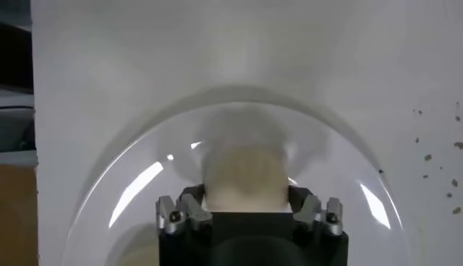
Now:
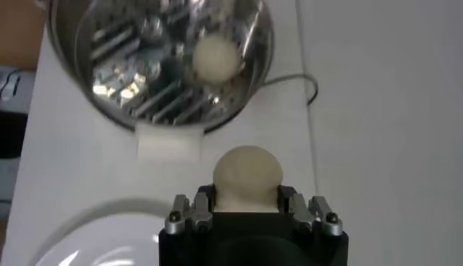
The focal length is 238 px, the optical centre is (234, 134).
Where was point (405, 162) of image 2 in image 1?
out of view
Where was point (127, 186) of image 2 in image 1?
[216, 68]
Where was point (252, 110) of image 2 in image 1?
out of view
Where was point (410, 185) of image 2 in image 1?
out of view
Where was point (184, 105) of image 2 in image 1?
out of view
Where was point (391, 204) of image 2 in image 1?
out of view
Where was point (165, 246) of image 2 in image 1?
on the gripper
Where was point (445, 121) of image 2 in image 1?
out of view
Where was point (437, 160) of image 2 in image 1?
out of view
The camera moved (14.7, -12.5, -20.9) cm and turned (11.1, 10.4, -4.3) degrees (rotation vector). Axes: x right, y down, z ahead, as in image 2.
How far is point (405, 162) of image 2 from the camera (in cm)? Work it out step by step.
Match in image 1: out of view, so can't triangulate
Depth ≈ 62.9 cm
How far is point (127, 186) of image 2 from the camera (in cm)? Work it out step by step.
Match in image 1: (216, 68)
Lens distortion: small
Without the rotation = (216, 68) rotated by (-11.1, -10.4, 4.3) degrees = (176, 112)
Disparity in y = 112 − 186 = -74 px
Pixels from centre = 112 − 134 = -22 px
Depth = (focal length × move down − pixels from centre × move ahead) ÷ disparity = (238 × (-12.5) − (-22) × (-20.9)) ÷ (-74) = (-2975 − 459.8) ÷ (-74) = -3434.8 ÷ (-74) = 46.4 cm
